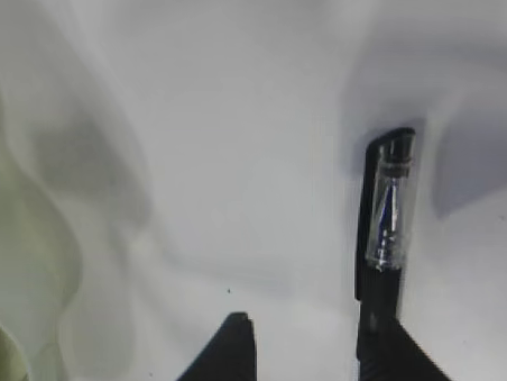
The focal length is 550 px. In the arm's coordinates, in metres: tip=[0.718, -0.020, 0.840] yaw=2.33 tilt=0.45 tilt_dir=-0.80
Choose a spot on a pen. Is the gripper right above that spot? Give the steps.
Pen: at (384, 216)
Spot straight below the gripper: (359, 251)
Error right in the picture ~ 0.006 m
Error up in the picture ~ 0.011 m
Picture right, in the arm's axes = (cos(yaw), sin(yaw)) = (cos(2.33), sin(2.33)) = (-0.688, 0.725)
Picture up, in the arm's axes = (-sin(yaw), cos(yaw)) = (-0.725, -0.688)
Move = error right * picture right + error up * picture up = 0.006 * (-0.688, 0.725) + 0.011 * (-0.725, -0.688) = (-0.012, -0.003) m
Target = tip + move = (0.718, -0.020) + (-0.012, -0.003) = (0.706, -0.023) m
Length of the move = sqrt((-0.012)**2 + (-0.003)**2) = 0.012 m
Lined up (within 0.02 m)? 0.012 < 0.02, so yes
